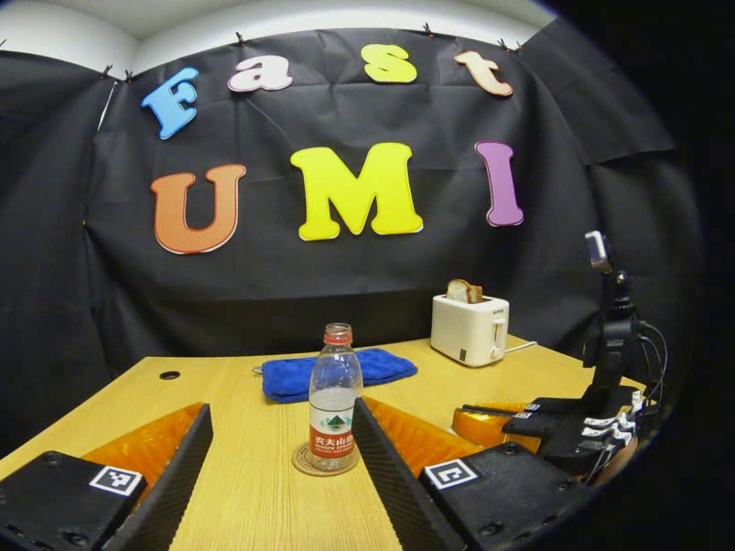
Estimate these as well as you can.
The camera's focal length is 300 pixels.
### the white toaster at pixel [470, 328] or the round coaster at pixel [303, 464] nearer to camera
the round coaster

### Estimate the camera's range to the point at [392, 195].
755mm

### how about the point at [476, 244], is it farther than 400mm from the camera
yes

### Please tell me the depth of the point at [252, 426] as seen from the camera.
365mm

### Tell me how far into the scene the point at [392, 181] sits, measured from the camera.
753mm

### Distance of the point at [381, 234] from the lens?
756mm

### Give me the depth of the point at [229, 283].
674mm

### I want to know how far the point at [319, 75] is from the camera.
729mm

